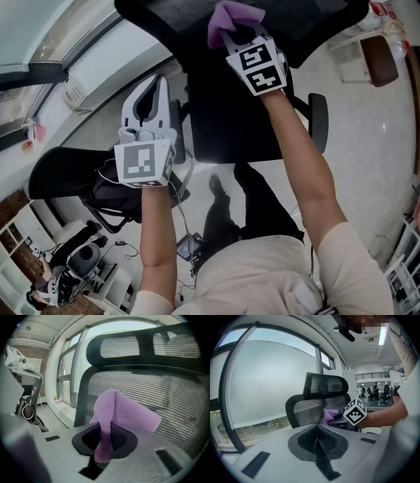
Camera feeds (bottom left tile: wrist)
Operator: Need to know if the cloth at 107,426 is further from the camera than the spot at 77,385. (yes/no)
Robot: no
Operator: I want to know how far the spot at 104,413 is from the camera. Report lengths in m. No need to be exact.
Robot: ~0.10 meters
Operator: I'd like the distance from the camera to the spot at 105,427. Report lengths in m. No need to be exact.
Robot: ~0.09 meters
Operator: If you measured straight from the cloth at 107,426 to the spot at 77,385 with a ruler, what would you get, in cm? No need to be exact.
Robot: ~112 centimeters
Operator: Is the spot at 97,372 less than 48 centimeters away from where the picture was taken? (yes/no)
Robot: yes
